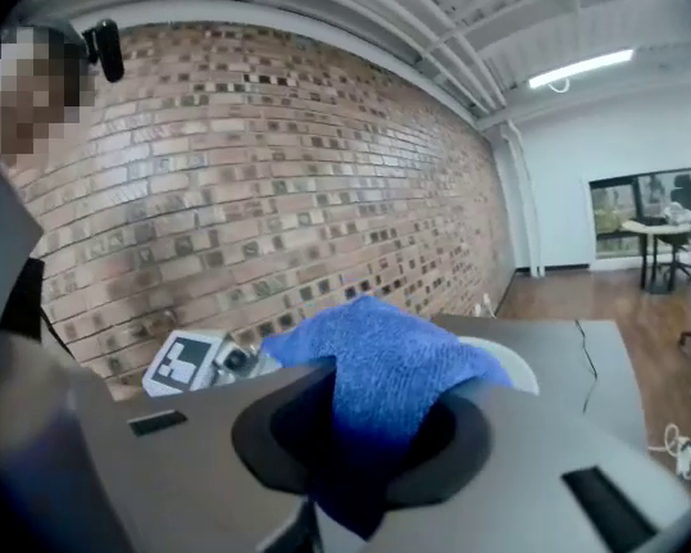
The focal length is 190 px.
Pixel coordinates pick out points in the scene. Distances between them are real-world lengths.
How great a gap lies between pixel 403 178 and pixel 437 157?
56.9cm

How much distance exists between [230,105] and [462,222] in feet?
5.345

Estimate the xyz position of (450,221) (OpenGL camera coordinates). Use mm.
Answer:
(759, 394, -1247)

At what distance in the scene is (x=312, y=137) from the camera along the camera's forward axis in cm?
64.9

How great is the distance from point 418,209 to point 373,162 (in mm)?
381

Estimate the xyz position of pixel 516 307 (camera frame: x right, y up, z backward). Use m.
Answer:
(2.181, -0.435, -1.969)

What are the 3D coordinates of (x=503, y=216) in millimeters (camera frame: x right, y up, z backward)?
(2419, 900, -2349)

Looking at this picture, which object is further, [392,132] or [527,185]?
[527,185]

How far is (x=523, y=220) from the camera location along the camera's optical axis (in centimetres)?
242.3

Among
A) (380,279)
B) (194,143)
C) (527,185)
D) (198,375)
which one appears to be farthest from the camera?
(527,185)

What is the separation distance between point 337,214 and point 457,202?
45.47 inches

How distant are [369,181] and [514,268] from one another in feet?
11.540

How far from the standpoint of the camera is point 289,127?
59.5 centimetres

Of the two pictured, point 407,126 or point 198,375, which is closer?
point 198,375

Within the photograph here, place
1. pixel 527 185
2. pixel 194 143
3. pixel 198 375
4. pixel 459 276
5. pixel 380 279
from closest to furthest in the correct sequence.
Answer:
pixel 198 375 < pixel 194 143 < pixel 380 279 < pixel 459 276 < pixel 527 185

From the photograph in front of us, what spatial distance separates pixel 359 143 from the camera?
0.780m

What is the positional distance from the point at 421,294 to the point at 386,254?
0.342m

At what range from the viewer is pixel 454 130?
145.7 cm

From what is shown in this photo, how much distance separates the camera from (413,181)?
39.29 inches

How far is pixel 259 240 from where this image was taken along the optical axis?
1.853 ft

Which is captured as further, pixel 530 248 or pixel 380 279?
pixel 530 248

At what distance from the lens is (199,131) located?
0.432 m

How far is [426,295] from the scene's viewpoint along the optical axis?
3.449ft
